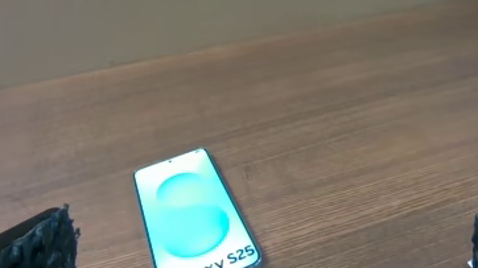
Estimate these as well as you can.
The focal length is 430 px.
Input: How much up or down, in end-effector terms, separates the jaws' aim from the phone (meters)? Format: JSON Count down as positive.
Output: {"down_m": 0.166}
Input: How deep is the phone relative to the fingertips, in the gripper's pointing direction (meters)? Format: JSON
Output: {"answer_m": 0.146}
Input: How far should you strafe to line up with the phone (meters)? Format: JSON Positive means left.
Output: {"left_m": 0.055}
